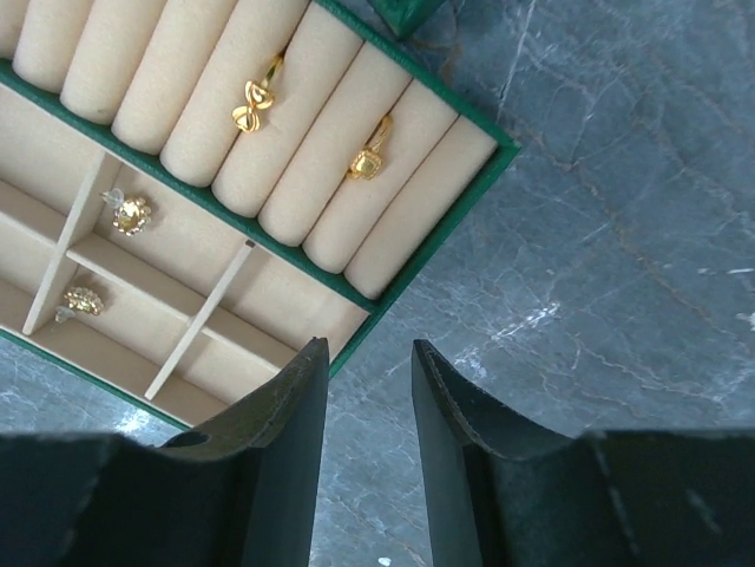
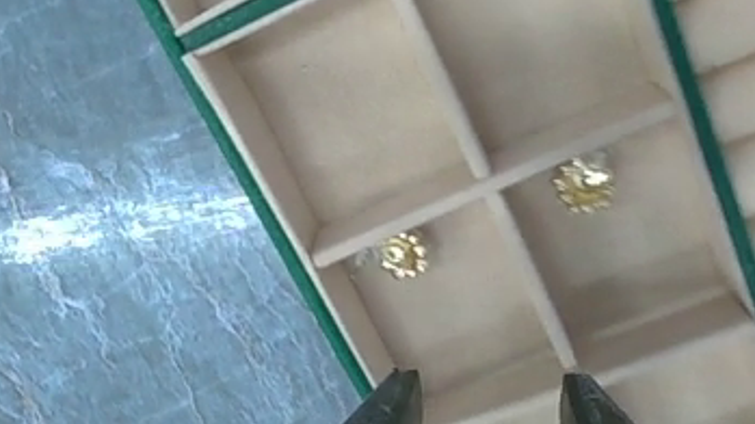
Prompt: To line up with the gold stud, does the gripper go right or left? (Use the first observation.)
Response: left

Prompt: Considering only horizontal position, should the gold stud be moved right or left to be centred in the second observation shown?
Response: left

